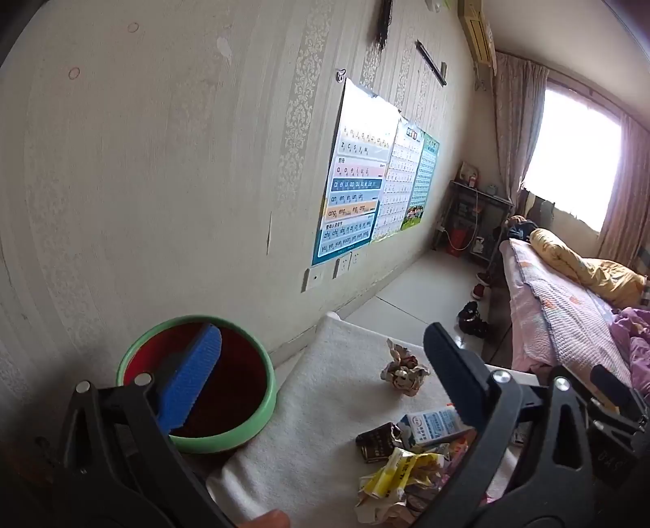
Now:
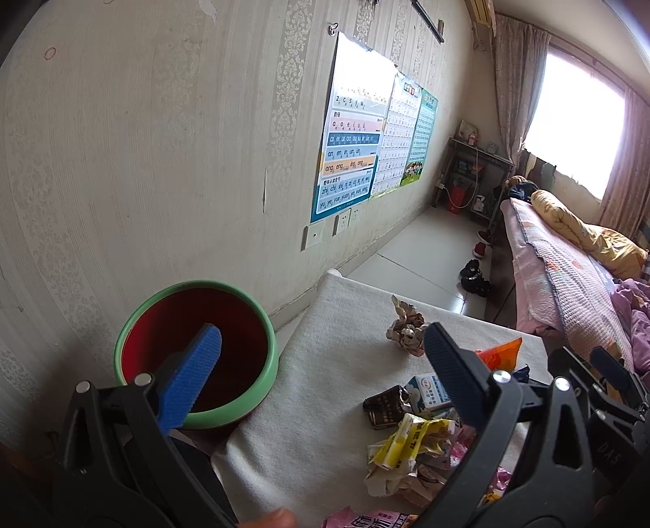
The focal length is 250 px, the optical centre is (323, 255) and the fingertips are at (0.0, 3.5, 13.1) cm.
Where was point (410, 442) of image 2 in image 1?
[399, 474]
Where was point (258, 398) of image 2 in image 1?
[256, 428]
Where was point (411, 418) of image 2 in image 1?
[401, 451]
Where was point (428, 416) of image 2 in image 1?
[419, 451]
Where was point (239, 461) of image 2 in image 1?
[234, 486]
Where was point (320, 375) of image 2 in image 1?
[315, 411]
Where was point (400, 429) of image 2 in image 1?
[390, 461]
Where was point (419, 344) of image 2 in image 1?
[412, 384]
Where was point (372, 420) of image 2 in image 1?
[364, 455]
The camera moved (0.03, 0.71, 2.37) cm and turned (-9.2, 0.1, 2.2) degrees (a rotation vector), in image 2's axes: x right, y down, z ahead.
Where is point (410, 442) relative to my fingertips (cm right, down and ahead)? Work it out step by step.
In image 1: (399, 474)
Lens distortion: too large to triangulate
Depth ≈ 17.9 cm
Right of the camera ≈ 8.3 cm
Down from the camera ≈ 18.0 cm
Offset = (right, down, depth) - fingertips = (8.3, 18.0, 17.9) - (0.0, 3.5, 13.1) = (8.3, 14.5, 4.8) cm
Between the fingers? no
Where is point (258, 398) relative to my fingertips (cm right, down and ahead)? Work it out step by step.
In image 1: (256, 428)
Lens distortion: too large to triangulate
Depth ≈ 25.4 cm
Right of the camera ≈ -7.7 cm
Down from the camera ≈ 16.9 cm
Offset = (right, down, depth) - fingertips = (-7.7, 16.9, 25.4) - (0.0, 3.5, 13.1) = (-7.7, 13.4, 12.3) cm
Between the fingers? no
